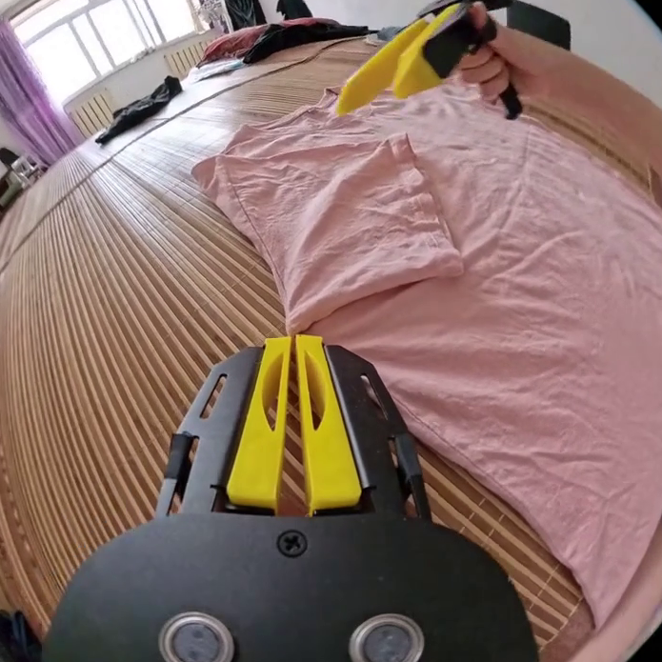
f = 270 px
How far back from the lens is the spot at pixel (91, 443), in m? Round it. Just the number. 0.19
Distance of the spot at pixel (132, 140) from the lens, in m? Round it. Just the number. 0.55
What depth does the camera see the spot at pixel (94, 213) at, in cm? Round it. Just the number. 38
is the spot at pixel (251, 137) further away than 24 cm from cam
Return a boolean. true
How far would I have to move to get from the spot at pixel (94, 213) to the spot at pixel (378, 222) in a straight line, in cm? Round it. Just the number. 54
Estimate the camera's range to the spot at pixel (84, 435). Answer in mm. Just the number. 194
